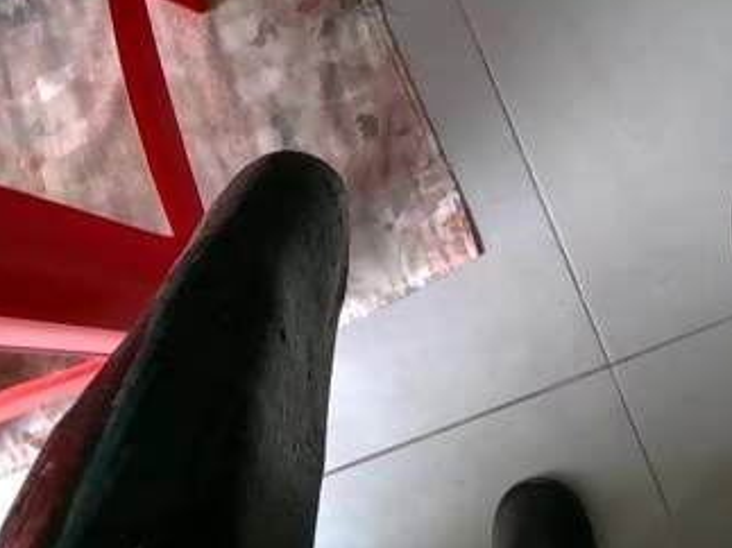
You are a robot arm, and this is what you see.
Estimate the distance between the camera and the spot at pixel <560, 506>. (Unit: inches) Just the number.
25.5
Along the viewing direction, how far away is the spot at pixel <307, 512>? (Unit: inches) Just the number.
3.3
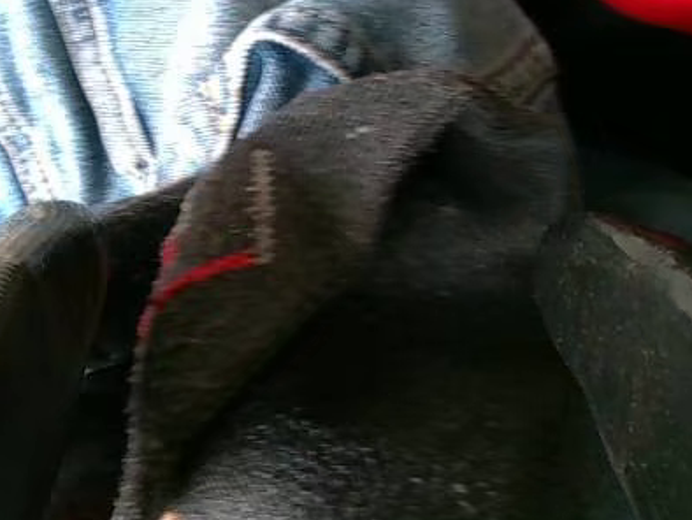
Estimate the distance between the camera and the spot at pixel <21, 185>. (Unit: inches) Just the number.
7.9
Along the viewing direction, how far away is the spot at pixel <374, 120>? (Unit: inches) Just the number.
4.1
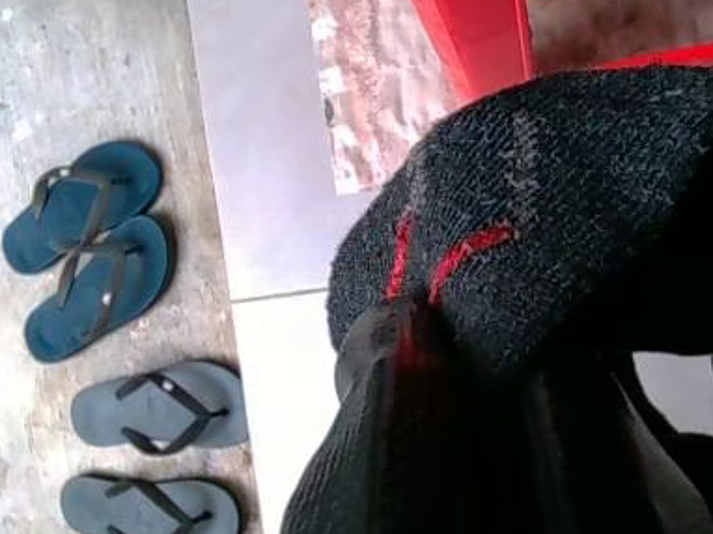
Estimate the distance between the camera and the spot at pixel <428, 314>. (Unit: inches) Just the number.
3.2
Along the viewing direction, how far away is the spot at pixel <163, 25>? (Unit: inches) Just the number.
33.1
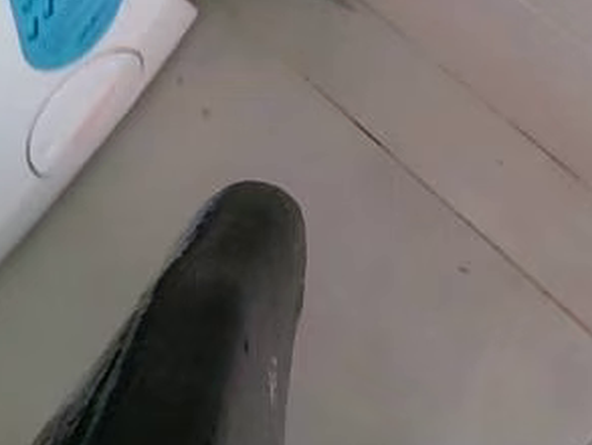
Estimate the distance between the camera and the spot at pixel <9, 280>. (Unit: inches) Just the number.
32.5
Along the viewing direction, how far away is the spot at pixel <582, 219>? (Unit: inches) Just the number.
25.3
